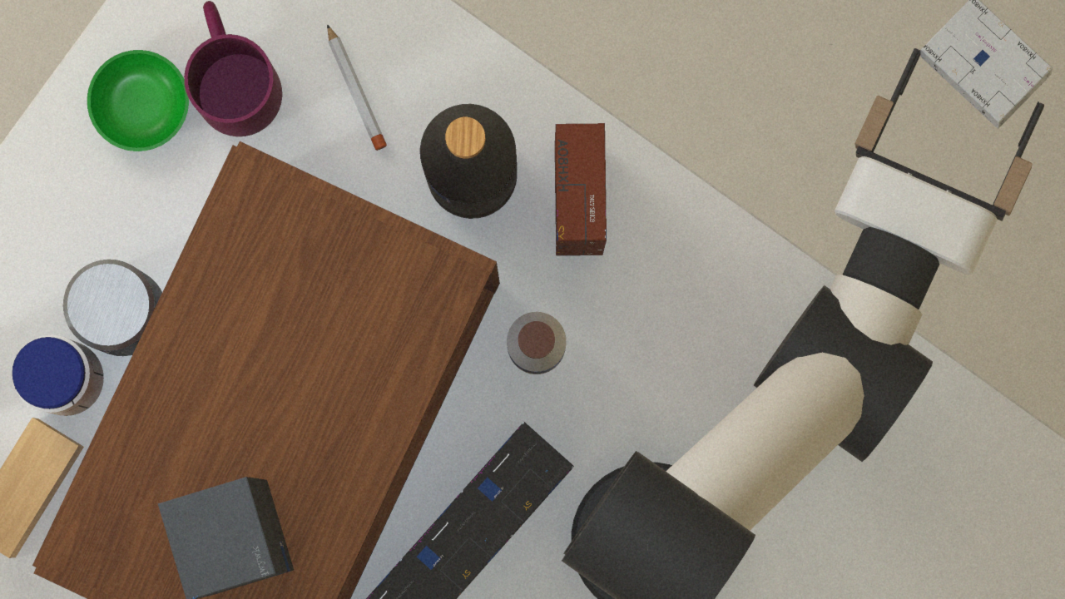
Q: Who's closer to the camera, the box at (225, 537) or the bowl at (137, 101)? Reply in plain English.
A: I'd say the box.
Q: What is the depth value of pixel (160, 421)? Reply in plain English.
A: I'd say 2.84 metres.
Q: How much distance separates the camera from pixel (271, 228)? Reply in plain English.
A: I'd say 2.85 metres.
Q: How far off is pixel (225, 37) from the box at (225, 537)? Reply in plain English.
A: Around 0.54 metres, point to point.
